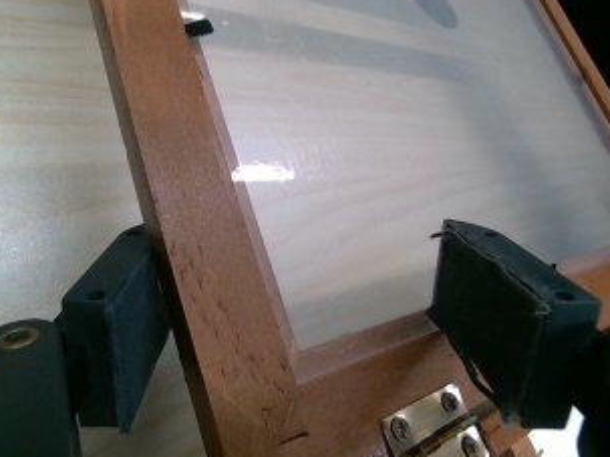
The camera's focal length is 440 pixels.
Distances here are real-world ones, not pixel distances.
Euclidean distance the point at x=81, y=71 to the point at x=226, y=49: 64 millimeters
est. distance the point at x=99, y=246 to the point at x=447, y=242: 90 millimeters
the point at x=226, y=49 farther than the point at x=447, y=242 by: 90 millimeters
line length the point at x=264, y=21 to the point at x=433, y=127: 107 millimeters
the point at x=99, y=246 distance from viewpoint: 118 millimeters
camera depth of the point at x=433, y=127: 247 millimeters
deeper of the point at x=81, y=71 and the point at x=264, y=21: the point at x=264, y=21
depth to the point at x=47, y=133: 123 millimeters
